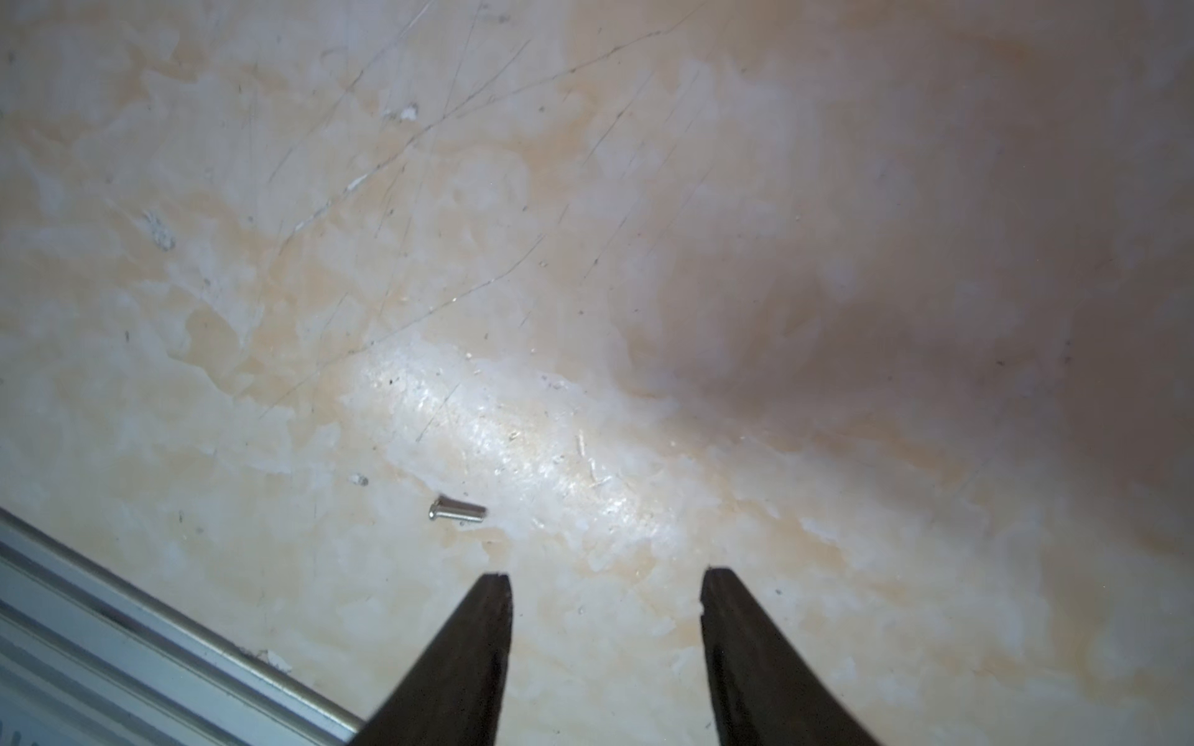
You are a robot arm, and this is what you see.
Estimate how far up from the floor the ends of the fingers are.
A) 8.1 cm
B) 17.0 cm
A
